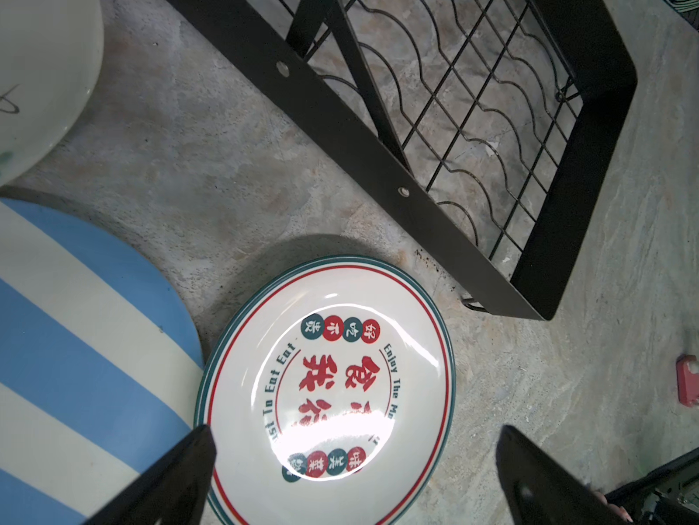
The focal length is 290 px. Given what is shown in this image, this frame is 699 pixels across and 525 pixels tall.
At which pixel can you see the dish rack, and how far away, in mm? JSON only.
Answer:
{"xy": [441, 218], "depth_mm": 191}

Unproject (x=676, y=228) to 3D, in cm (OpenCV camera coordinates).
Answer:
(54.1, -5.2, 47.5)

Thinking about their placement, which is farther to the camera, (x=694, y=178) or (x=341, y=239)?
(x=694, y=178)

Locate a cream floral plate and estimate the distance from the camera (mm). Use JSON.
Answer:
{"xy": [9, 91], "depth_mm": 156}

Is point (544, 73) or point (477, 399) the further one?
point (544, 73)

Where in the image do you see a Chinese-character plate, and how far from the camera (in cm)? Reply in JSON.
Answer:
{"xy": [327, 377], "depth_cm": 22.5}

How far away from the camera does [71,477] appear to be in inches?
6.53

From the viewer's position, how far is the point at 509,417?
12.17 inches

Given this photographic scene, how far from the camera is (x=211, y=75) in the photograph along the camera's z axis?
20.4 centimetres

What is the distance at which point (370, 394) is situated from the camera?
240 millimetres

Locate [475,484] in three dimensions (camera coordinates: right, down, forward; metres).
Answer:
(0.126, 0.207, 0.287)

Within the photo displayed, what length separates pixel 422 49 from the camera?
260mm

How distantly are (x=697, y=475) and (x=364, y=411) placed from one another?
666 mm

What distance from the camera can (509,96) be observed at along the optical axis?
0.292m

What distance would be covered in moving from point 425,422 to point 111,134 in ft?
0.975

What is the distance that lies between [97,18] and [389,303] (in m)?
0.238

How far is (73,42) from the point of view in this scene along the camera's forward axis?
162 millimetres

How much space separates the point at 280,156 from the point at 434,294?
0.173 metres

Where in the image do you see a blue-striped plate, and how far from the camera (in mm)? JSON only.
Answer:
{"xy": [32, 340], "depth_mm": 160}

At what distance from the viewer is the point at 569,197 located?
0.927 ft
